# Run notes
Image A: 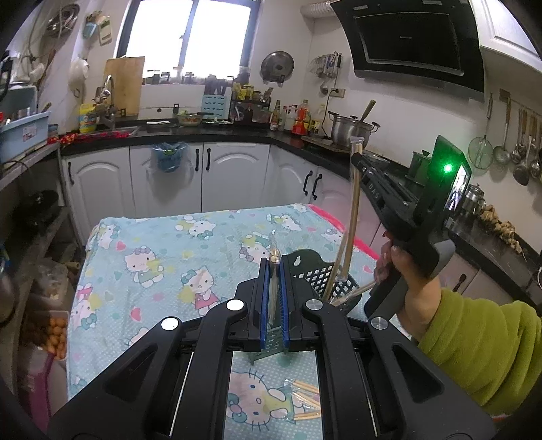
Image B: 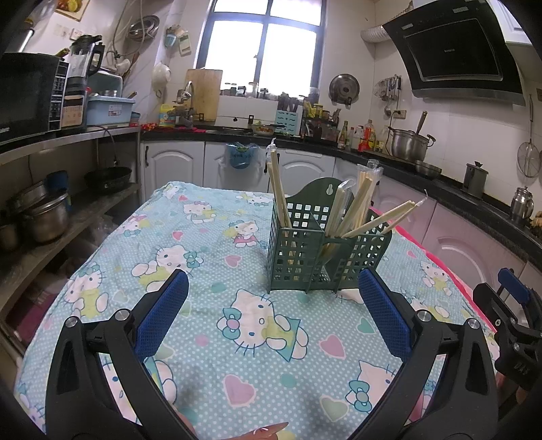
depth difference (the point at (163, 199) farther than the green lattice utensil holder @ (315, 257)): 274 mm
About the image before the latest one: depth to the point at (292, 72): 1511 mm
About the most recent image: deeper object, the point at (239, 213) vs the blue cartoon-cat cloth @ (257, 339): The point at (239, 213)
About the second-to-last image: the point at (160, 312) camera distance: 310 mm
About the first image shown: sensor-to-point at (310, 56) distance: 1510 mm
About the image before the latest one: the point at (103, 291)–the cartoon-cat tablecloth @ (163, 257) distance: 168 mm
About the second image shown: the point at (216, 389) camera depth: 143 mm
